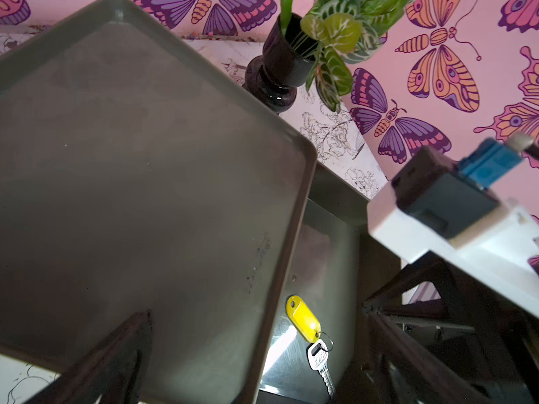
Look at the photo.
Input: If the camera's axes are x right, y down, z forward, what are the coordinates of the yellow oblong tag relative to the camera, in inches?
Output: (1.8, 4.6, 8.8)
